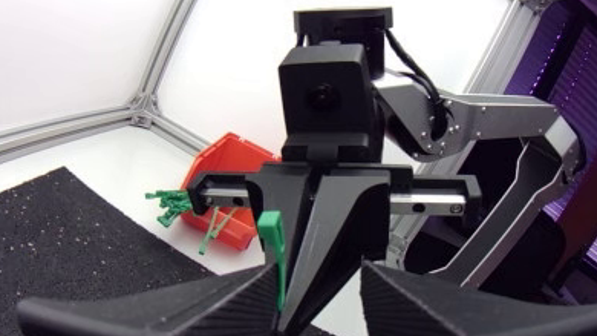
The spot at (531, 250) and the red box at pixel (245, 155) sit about 1.207 m from each other.
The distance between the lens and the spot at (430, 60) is 0.721 m.
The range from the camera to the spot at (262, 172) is 0.186 m.
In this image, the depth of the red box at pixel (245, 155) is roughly 0.720 m.
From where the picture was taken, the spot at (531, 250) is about 1.162 m away.
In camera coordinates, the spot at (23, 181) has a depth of 0.412 m.
